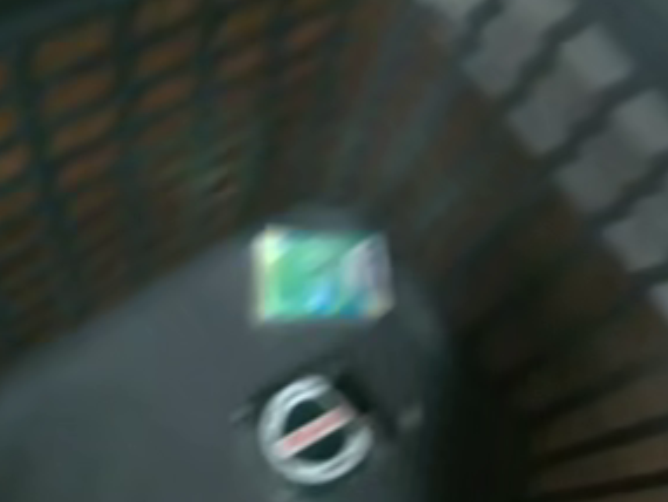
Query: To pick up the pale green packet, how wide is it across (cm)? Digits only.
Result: 5.2
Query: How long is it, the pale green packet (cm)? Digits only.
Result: 8.0
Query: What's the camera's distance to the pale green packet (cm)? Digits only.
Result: 44.4
